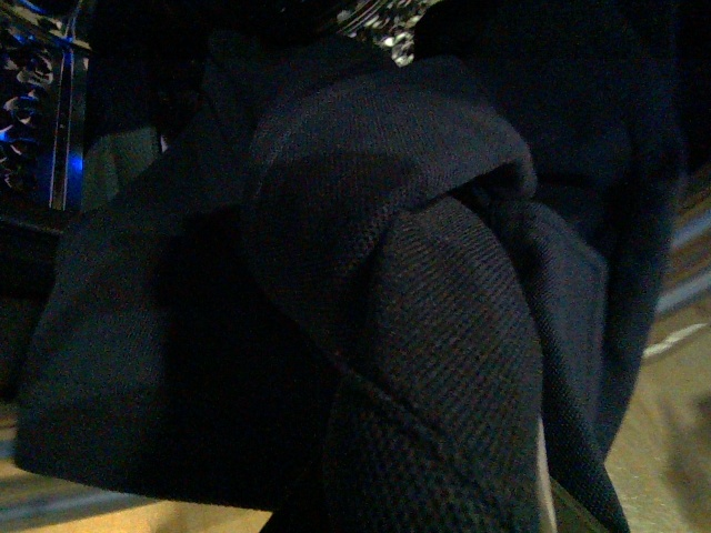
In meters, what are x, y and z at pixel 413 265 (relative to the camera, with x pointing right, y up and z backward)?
(0.008, 0.001, -0.062)

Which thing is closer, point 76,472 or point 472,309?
point 472,309

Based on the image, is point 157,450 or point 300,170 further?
point 157,450

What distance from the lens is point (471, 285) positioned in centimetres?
6.3

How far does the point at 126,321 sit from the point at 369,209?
10.0 centimetres

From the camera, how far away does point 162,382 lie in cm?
12.0

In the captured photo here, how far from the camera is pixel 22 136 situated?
1.132ft

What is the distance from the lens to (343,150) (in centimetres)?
7.8

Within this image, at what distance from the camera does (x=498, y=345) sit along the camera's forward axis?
0.060 metres

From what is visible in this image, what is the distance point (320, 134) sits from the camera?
8.5 centimetres

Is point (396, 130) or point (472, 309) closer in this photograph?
point (472, 309)

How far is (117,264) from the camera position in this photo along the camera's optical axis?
5.90 inches

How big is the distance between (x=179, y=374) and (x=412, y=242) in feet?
0.286

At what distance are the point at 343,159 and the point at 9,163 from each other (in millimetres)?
369

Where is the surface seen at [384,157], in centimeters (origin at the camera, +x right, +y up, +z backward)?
(0.5, 1.9, -7.4)

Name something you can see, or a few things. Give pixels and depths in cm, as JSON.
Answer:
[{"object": "clothes", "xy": [367, 278], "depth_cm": 6.4}]

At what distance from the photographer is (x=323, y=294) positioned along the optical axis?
68 mm

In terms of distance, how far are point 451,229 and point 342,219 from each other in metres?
0.017
